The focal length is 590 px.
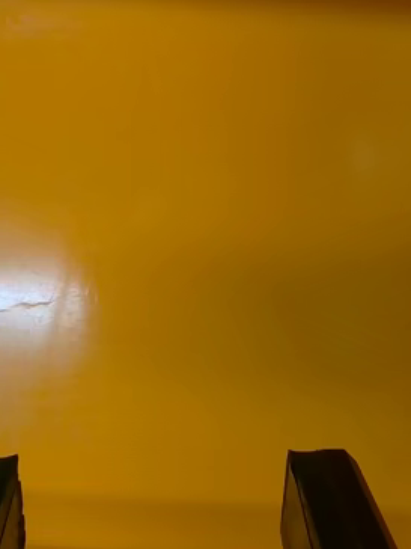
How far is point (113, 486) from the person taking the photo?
0.273 meters

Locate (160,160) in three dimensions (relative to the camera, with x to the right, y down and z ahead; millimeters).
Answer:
(-14, -36, 186)

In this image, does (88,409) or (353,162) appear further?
(88,409)

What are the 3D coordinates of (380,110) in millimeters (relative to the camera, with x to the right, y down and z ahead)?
(54, -50, 181)

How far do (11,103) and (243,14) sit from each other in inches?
2.94

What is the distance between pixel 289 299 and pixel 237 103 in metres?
0.077

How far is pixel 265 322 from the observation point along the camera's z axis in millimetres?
225

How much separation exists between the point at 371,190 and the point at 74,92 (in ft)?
0.331

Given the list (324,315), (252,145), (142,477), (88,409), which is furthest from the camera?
(142,477)

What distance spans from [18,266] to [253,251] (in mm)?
83

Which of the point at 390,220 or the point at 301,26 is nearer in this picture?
the point at 301,26

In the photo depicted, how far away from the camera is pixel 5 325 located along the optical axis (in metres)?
0.221

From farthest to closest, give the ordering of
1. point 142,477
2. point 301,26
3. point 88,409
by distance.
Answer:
point 142,477 → point 88,409 → point 301,26

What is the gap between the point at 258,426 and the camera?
0.255 metres

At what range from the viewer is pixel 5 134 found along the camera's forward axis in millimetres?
179

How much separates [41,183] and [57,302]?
0.048 meters

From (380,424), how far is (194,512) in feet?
0.305

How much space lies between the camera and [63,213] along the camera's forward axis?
0.196m

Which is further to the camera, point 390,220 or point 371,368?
point 371,368

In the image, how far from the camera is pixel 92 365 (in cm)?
23.3

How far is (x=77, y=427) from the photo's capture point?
252mm

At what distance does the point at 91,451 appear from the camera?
0.854ft

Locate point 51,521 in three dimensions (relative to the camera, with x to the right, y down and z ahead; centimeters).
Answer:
(-7.1, 11.3, 28.4)
